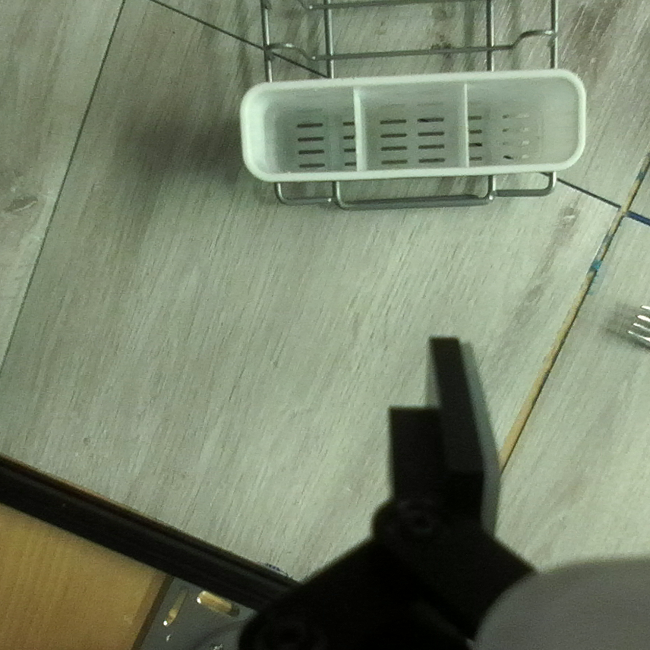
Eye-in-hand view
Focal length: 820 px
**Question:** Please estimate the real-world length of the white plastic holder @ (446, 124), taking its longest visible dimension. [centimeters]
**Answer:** 15.8 cm.

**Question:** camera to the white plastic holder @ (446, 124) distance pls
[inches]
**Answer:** 15.6 in.

